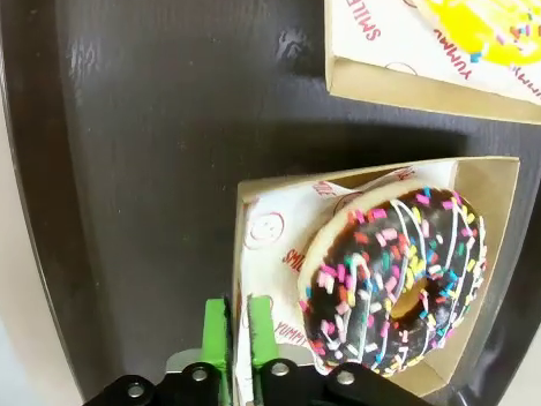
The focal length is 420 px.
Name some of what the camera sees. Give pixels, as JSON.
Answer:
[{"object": "paper-lined cardboard box", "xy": [268, 226]}]

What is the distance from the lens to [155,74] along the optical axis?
0.579ft

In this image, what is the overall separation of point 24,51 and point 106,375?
0.210m

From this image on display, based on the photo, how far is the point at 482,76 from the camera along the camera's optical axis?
0.168 m

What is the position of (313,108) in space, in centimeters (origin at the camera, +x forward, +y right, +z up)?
(18.4, 2.0, 4.2)

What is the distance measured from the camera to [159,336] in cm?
24.1

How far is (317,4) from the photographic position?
165 millimetres

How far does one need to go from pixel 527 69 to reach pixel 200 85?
158 millimetres

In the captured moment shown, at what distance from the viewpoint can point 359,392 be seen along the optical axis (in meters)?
0.093

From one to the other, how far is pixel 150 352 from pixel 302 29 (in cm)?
20.8

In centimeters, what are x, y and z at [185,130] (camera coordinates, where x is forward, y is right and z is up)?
(18.8, -3.9, 3.3)

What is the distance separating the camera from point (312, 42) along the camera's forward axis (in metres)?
0.172

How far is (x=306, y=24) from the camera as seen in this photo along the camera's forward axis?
6.63 inches

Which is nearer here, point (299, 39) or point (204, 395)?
point (204, 395)

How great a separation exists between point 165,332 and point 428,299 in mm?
153

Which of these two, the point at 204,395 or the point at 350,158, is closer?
the point at 204,395

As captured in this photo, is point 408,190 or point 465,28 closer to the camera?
point 465,28

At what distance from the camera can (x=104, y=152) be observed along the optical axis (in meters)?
0.192
